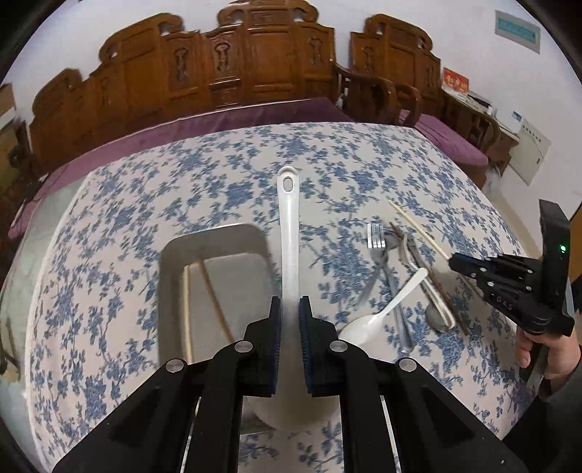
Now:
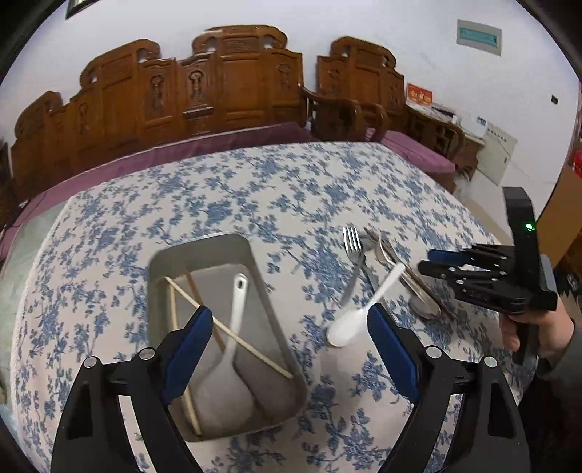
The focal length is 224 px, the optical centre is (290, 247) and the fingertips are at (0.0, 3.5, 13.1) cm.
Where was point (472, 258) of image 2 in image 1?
[497, 268]
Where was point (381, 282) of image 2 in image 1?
[401, 286]
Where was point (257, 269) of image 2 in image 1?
[272, 262]
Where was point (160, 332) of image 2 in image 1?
[172, 320]
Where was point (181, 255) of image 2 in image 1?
[195, 243]
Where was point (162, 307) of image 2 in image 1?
[175, 294]
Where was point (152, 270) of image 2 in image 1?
[166, 256]
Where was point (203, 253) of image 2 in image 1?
[218, 242]
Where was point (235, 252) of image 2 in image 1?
[250, 243]
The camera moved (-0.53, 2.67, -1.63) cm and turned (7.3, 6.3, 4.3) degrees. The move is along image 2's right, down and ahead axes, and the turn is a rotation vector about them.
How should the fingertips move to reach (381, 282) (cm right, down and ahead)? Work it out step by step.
Same point in image 1: (401, 286)
Lens distortion: significant, but it mostly cancels in the depth
Corrected for the turn = (401, 286) rotated by (-7.3, -6.3, -4.3) degrees = (378, 306)
Disparity in y = 306 - 282 = 24 px
Pixels from centre = 306 - 247 = 59 px
Depth = (focal length * move down - pixels from centre * move ahead) / disparity = (224 * 2.67 - 59 * (-1.63)) / 24 = (598.08 - (-96.17)) / 24 = 694.25 / 24 = 28.9 cm
Right of the camera ≈ 12.6 cm
Down from the camera ≈ 4.8 cm
Offset = (right, down, depth) - fingertips = (12.6, 4.8, 28.9) - (0.0, 3.5, 13.1) = (12.6, 1.3, 15.8) cm
Would closing now pinch that exact spot? no
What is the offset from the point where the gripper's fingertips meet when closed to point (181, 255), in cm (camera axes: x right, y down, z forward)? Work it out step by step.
Same point in image 1: (195, 243)
Lens distortion: small
Corrected for the turn = (195, 243) rotated by (-7.3, -6.3, -4.3) degrees = (165, 281)
Disparity in y = 281 - 255 = 26 px
Pixels from centre = 281 - 247 = 34 px
Depth = (focal length * move down - pixels from centre * move ahead) / disparity = (224 * 2.67 - 34 * (-1.63)) / 26 = (598.08 - (-55.42)) / 26 = 653.5 / 26 = 25.1 cm
Right of the camera ≈ -13.4 cm
Down from the camera ≈ 1.0 cm
Offset = (right, down, depth) - fingertips = (-13.4, 1.0, 25.1) - (0.0, 3.5, 13.1) = (-13.4, -2.5, 12.0) cm
Would closing now pinch that exact spot? no
